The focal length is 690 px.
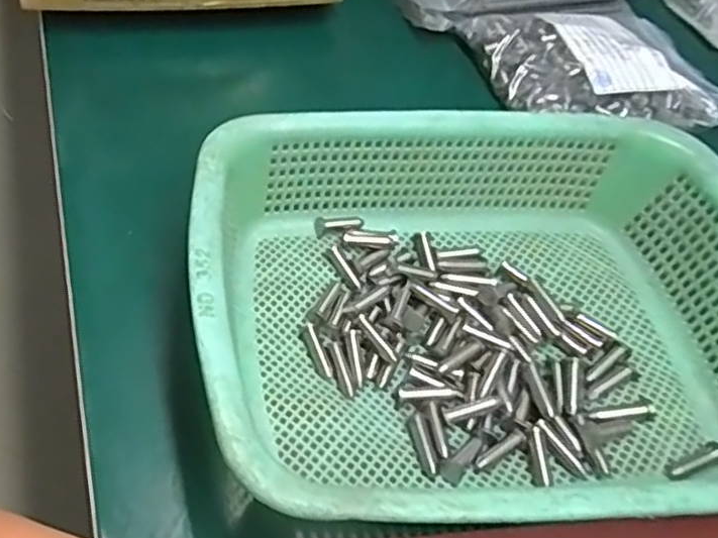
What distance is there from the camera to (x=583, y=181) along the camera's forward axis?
45.7 centimetres

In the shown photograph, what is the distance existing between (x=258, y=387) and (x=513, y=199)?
0.679 ft

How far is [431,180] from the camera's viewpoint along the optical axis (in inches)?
17.05

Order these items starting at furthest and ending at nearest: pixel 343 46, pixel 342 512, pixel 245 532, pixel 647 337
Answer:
pixel 343 46
pixel 647 337
pixel 245 532
pixel 342 512

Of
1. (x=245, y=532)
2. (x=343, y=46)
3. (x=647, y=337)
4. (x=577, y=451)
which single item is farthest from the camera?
(x=343, y=46)

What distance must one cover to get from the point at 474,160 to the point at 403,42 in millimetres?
212

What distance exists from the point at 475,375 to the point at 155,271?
0.187m

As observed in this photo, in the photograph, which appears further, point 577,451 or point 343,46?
point 343,46

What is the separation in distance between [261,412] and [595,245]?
240 millimetres

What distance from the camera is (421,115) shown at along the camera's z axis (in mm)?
400

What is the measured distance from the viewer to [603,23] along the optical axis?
57.5 centimetres

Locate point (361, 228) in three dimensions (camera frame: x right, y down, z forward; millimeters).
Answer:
(-2, -26, 433)

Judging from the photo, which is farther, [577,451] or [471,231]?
[471,231]

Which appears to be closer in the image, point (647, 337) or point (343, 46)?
point (647, 337)

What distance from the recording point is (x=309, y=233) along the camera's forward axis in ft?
1.394

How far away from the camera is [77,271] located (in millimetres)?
393

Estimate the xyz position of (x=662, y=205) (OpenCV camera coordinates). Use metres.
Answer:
(0.171, -0.040, 0.447)

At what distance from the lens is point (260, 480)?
26.0cm

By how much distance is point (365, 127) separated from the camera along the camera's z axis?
395 millimetres

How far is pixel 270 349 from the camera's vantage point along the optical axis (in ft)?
1.229

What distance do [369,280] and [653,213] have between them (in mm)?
174

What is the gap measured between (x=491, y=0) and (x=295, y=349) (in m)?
0.352

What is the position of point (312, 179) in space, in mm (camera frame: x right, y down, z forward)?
(-30, -54, 411)
